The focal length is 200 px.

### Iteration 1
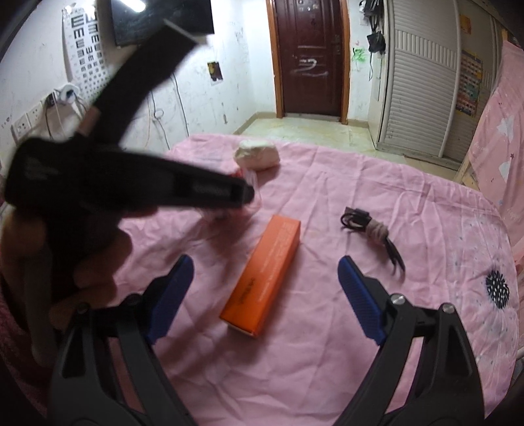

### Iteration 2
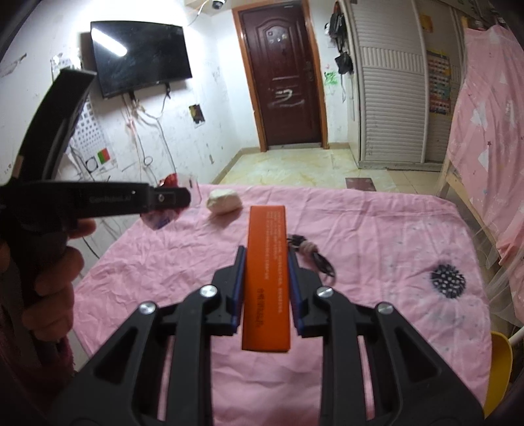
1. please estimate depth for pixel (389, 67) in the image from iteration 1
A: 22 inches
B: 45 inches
B
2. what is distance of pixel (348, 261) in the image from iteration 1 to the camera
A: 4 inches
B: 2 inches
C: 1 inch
A
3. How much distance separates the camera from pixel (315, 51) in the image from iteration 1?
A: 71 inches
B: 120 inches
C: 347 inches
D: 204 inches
A
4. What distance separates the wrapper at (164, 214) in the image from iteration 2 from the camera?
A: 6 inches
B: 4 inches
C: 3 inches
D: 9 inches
A
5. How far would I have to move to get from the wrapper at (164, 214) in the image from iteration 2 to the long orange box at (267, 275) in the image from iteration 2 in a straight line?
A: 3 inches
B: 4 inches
B
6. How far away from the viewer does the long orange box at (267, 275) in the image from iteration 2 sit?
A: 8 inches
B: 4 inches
B
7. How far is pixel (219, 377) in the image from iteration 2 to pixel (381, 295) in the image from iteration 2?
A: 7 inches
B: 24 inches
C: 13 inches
A
